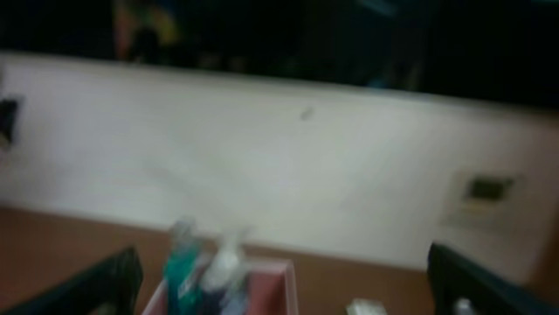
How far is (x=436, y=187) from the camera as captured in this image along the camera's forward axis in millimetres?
632

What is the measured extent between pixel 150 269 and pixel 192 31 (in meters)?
0.503

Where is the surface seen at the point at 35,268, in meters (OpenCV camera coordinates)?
(-0.465, 0.215, 0.540)

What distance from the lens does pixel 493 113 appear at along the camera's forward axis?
22.83 inches

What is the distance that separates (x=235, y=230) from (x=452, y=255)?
666 mm

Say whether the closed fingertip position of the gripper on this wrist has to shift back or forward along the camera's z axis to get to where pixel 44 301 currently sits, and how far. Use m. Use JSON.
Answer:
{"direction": "back", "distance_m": 0.035}

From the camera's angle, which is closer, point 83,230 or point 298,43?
point 298,43

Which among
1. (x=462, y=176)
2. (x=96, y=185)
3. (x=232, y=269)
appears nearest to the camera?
(x=232, y=269)

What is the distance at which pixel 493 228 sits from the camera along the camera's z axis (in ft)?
2.112

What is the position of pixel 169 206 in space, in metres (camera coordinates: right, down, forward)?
(-0.269, 0.127, 0.712)

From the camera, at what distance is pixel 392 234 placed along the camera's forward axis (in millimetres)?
671

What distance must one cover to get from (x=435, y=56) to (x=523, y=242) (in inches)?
18.80

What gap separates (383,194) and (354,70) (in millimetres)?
286

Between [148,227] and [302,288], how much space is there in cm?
42.1

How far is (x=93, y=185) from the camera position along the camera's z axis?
719 millimetres

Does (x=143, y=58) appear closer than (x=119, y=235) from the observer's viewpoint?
Yes

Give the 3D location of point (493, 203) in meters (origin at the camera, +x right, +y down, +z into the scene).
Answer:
(0.486, 0.105, 0.628)

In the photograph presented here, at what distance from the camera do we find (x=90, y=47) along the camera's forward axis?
0.631 metres

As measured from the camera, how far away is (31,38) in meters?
0.640

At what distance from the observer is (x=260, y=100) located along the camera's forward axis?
623 mm

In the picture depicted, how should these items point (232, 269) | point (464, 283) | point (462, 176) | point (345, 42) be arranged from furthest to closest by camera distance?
point (462, 176)
point (345, 42)
point (232, 269)
point (464, 283)

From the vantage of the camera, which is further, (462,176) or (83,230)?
(83,230)

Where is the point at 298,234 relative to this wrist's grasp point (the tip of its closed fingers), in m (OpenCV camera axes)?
(0.053, 0.158, 0.601)

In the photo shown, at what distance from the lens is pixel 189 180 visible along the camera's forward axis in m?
0.689

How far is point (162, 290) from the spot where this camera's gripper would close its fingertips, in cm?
38.6

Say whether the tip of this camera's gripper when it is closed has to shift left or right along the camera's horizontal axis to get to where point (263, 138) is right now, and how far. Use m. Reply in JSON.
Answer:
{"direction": "left", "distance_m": 0.031}

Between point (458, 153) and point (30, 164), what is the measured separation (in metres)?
1.036
